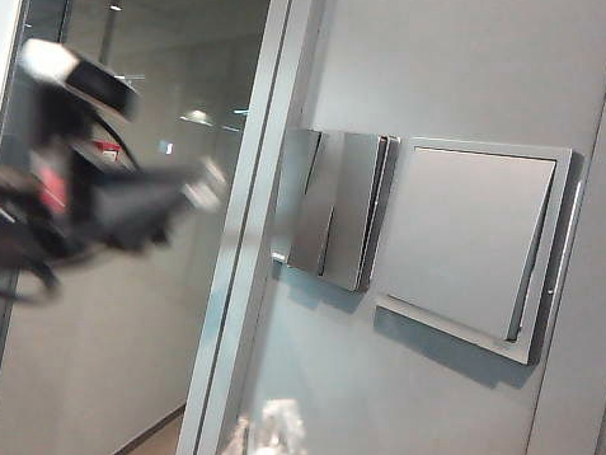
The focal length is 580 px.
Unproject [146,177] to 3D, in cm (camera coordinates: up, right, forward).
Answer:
(2.9, -9.0, 33.4)

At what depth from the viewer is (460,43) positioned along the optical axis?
292mm

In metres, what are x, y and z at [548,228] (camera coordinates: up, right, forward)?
(0.000, 0.098, 0.231)

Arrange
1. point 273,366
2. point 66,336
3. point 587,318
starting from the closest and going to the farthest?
1. point 587,318
2. point 273,366
3. point 66,336

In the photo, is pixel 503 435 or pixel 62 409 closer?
pixel 503 435

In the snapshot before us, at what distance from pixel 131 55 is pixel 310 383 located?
1.69m

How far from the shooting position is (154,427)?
90.17 inches

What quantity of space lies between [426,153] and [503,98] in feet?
0.15

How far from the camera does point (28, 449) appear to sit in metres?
1.72

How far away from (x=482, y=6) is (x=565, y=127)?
0.274ft

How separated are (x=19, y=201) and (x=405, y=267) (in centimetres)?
21.4

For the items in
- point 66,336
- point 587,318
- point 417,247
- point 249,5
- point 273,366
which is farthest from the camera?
point 249,5

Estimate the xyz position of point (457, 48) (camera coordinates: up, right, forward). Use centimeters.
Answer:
(9.2, 8.0, 29.3)

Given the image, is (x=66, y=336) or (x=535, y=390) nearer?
(x=535, y=390)

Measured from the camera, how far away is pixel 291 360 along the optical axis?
352 millimetres

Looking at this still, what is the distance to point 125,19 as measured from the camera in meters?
1.75

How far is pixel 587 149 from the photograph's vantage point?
23.2cm

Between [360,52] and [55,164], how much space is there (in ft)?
0.62

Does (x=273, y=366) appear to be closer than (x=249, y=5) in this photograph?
Yes

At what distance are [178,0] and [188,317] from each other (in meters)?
1.21

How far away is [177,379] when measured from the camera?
237.9cm

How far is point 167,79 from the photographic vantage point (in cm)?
199.1

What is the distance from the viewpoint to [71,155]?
1.098 ft
